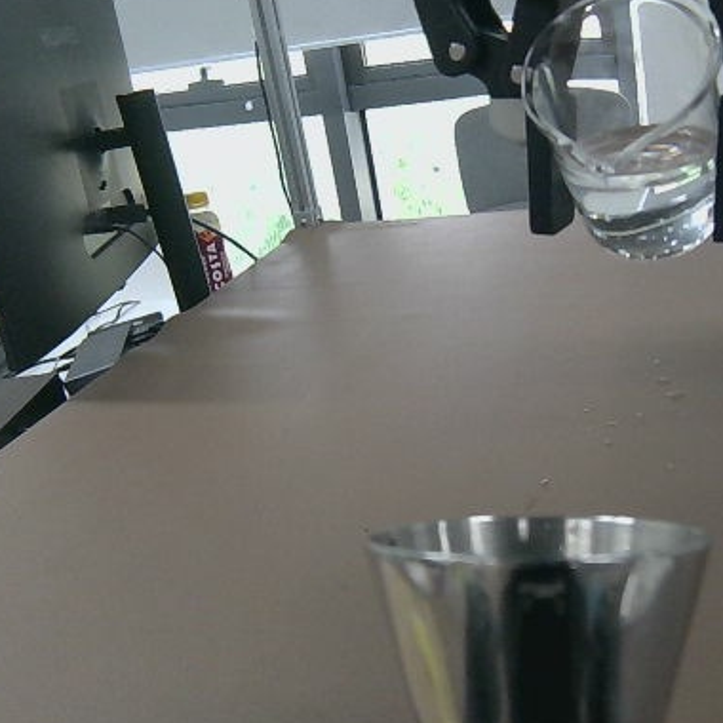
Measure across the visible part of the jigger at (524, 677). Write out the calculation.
Real span ≈ 3.6 cm
Opposite edges: (406, 677), (674, 677)
Span in the image = 674 - 406 = 268 px
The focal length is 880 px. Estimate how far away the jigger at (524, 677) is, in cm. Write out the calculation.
Distance = focal length * real span / span in the image = 880 * 3.6 / 268 = 11.8 cm
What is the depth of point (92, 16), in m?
1.056
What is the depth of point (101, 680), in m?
0.437
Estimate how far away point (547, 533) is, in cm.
18.3
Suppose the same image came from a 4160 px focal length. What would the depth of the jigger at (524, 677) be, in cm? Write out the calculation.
Distance = focal length * real span / span in the image = 4160 * 3.6 / 268 = 55.9 cm
